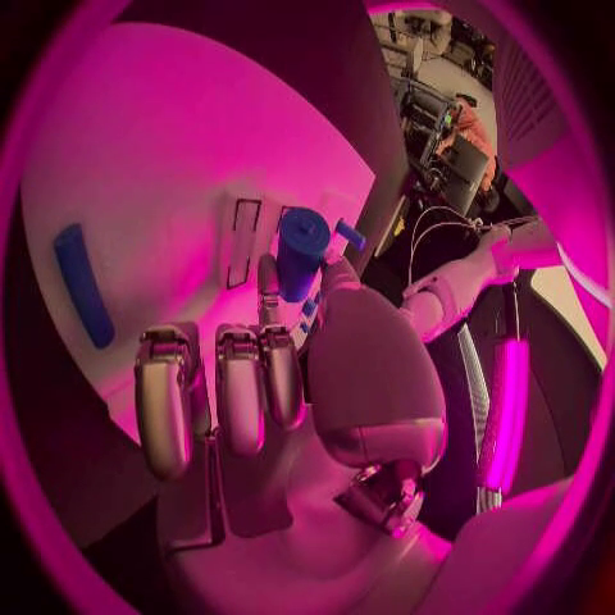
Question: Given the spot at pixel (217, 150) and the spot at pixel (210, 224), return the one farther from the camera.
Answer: spot at pixel (210, 224)

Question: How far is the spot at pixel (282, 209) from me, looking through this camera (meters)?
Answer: 0.115

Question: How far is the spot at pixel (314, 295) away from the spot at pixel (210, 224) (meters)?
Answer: 0.222

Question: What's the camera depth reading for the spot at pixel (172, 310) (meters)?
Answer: 0.098

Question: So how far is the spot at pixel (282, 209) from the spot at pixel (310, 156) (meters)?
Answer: 0.053

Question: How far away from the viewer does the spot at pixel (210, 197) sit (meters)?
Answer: 0.084

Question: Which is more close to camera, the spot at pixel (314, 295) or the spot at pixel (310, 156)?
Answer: spot at pixel (310, 156)

